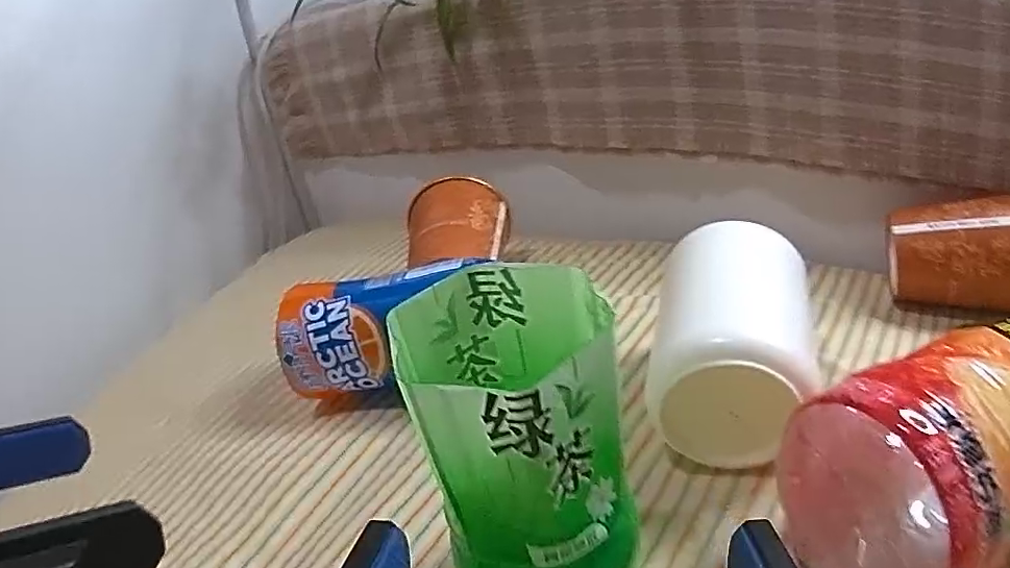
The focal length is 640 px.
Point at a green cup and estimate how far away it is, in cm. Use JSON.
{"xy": [525, 466], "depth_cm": 15.5}
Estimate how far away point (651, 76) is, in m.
0.37
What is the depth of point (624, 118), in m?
0.40
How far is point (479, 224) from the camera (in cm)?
37.7
